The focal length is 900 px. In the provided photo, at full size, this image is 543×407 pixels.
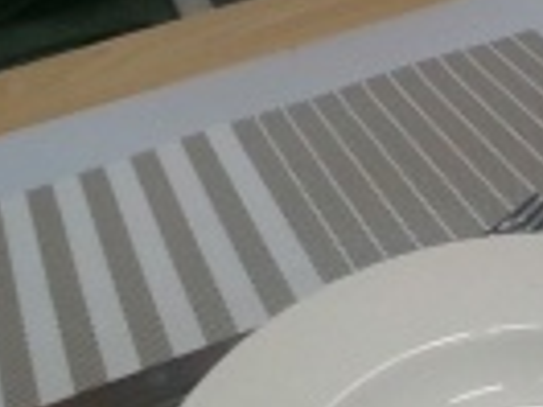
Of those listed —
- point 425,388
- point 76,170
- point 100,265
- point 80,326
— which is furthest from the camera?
point 76,170

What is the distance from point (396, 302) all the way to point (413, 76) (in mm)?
169

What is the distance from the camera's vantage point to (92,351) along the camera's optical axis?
0.303 m

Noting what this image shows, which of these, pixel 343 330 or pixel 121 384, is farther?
pixel 121 384

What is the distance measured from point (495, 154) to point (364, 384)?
0.142m

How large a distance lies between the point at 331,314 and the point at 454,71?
0.181 m

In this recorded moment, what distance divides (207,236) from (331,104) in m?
0.092

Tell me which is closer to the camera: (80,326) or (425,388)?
(425,388)

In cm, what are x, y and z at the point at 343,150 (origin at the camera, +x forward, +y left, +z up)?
(36.6, -3.0, 2.2)

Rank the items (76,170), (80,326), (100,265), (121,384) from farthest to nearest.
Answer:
(76,170) > (100,265) > (80,326) > (121,384)

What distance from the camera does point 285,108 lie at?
39.3 cm

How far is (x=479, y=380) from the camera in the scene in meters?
0.249

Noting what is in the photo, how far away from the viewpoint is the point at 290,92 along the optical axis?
0.402 meters

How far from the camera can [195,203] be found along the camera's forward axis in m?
0.353

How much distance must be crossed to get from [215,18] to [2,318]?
0.243 m

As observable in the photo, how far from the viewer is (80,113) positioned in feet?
1.355

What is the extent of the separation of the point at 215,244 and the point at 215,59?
0.157m

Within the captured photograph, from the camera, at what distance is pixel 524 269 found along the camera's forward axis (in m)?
0.259

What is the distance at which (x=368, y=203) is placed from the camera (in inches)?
13.35

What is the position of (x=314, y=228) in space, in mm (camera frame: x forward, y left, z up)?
(333, -16, -9)

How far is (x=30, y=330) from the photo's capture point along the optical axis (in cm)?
31.3

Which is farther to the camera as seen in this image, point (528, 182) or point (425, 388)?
point (528, 182)

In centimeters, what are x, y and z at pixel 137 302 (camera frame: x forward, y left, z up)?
(31.6, 4.7, -3.5)
